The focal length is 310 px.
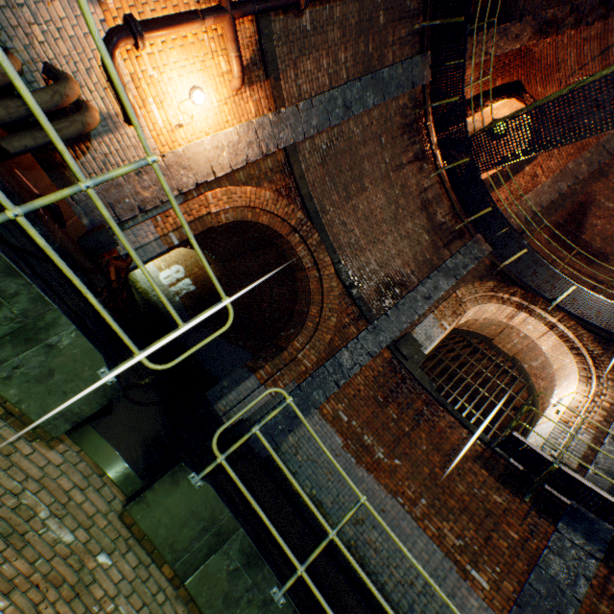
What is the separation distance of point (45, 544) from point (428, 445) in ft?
22.8

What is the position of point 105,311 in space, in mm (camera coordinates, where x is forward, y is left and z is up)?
(2623, 1725, -37)

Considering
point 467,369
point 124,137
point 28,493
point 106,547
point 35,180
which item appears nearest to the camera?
point 28,493

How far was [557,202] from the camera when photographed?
1066 cm

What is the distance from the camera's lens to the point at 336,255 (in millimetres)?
7984

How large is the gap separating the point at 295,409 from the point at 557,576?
19.8 feet

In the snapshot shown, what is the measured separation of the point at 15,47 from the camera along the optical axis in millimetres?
3832

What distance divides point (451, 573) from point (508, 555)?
3.82ft

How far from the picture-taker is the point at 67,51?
13.6ft

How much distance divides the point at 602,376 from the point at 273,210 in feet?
30.4

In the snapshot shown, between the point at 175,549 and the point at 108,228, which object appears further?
the point at 108,228

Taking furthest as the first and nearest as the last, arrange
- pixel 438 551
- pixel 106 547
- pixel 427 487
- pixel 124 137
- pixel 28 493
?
pixel 427 487 → pixel 438 551 → pixel 124 137 → pixel 106 547 → pixel 28 493

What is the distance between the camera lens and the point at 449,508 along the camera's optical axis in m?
6.50

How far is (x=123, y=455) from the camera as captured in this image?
3180mm

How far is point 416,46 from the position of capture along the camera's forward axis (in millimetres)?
8070

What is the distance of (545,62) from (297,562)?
1452 centimetres

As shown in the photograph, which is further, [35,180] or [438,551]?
[438,551]

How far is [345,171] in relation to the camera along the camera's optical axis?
7.98 m

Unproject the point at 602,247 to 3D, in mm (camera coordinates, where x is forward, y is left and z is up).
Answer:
(10141, -9745, 1981)

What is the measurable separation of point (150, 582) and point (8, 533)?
56.1 inches

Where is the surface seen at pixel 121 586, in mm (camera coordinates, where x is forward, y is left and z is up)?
(3137, 1897, -2857)

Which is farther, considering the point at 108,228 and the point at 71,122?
the point at 108,228

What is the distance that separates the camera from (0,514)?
9.23 ft
